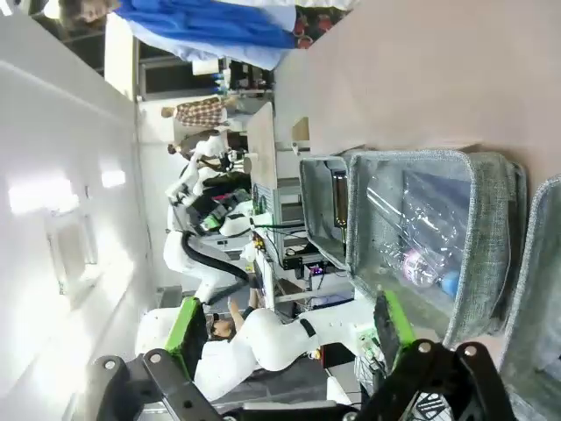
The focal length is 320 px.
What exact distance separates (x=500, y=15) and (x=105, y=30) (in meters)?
6.087

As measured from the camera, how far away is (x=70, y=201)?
2817mm

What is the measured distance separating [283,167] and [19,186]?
2.261 metres

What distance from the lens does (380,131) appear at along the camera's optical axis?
58.1 cm

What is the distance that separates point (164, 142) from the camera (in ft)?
17.092

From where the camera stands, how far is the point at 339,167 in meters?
0.771

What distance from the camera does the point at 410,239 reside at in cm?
49.8

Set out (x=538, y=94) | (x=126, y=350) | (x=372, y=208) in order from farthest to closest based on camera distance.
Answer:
1. (x=126, y=350)
2. (x=372, y=208)
3. (x=538, y=94)

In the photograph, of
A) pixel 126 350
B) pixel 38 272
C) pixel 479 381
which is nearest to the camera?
pixel 479 381

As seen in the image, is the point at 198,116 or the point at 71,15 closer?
the point at 71,15

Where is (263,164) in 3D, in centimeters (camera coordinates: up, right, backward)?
(43.3, -14.9, -261.9)

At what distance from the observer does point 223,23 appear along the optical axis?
0.915m

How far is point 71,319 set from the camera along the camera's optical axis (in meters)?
2.428

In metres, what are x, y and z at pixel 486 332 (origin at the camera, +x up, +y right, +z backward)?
(-0.145, 0.256, -0.321)

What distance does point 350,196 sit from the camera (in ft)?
1.772

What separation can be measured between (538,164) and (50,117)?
3.515m

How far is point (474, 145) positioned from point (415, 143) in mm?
138

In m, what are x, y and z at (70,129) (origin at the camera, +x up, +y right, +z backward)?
(0.971, -2.349, -2.910)

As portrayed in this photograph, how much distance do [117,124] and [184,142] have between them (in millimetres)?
1259

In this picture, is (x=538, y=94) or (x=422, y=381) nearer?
(x=422, y=381)

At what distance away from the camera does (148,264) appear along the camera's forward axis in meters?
5.279

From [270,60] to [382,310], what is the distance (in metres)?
1.184
